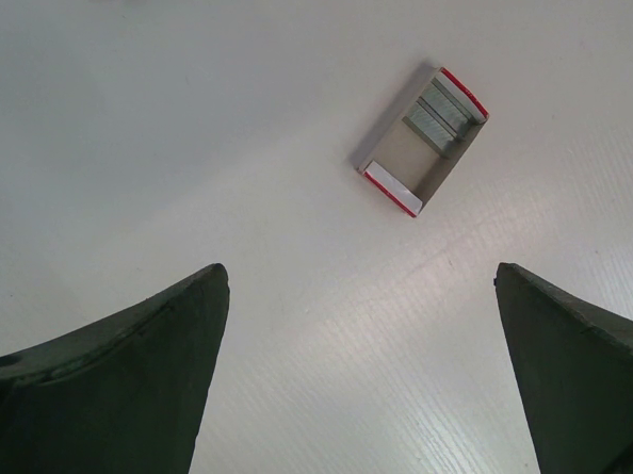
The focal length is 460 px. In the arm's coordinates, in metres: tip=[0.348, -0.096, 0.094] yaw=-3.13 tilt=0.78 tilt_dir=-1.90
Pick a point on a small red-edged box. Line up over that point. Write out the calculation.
Small red-edged box: pixel (412, 159)
Where the gripper would land: (308, 231)
Offset right in the picture ~ 0.055 m
Offset up in the picture ~ 0.035 m
Picture right, in the arm's axes = (cos(yaw), sin(yaw)) = (cos(-3.13), sin(-3.13)) = (-1.000, -0.012)
Picture up, in the arm's axes = (-sin(yaw), cos(yaw)) = (0.012, -1.000)
Move = offset right * picture right + offset up * picture up = 0.055 * (-1.000, -0.012) + 0.035 * (0.012, -1.000) = (-0.055, -0.036) m
Target = tip + move = (0.348, -0.096) + (-0.055, -0.036) = (0.293, -0.132) m
Length of the move = sqrt((-0.055)**2 + (-0.036)**2) = 0.066 m
Lined up already (within 0.02 m)? 0.066 >= 0.02, so no
